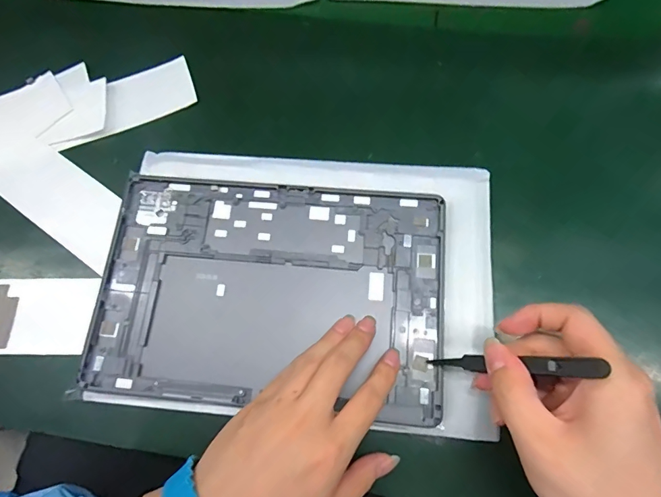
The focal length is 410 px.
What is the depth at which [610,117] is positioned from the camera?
36.1cm

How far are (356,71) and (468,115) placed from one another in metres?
0.107

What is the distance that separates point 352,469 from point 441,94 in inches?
11.82

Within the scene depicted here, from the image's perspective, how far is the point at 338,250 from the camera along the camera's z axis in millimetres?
317

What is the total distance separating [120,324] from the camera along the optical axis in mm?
308

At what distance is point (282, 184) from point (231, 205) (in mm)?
45

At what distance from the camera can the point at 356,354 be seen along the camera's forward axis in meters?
0.270

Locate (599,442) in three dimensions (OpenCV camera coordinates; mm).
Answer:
(126, 91, 192)

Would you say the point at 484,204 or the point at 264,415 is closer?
the point at 264,415

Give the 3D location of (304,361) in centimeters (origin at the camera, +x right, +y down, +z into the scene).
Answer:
(-1.7, 7.3, 26.7)

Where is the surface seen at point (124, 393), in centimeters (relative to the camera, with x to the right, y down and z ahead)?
(-14.6, 10.2, 29.1)

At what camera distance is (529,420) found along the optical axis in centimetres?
20.8

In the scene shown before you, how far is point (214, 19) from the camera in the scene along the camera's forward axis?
1.335 ft

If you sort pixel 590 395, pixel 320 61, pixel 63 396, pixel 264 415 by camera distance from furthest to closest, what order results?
pixel 320 61 → pixel 63 396 → pixel 264 415 → pixel 590 395

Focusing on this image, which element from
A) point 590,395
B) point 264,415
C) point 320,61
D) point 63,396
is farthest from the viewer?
point 320,61

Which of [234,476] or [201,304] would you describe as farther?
[201,304]

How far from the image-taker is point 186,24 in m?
0.403

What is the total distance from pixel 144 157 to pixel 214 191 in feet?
0.233

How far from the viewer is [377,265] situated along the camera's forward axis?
311 millimetres

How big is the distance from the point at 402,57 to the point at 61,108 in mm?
311

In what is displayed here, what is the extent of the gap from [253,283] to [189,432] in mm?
113

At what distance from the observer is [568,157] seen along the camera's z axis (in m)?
0.377

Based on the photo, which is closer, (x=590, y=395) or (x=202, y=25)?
(x=590, y=395)
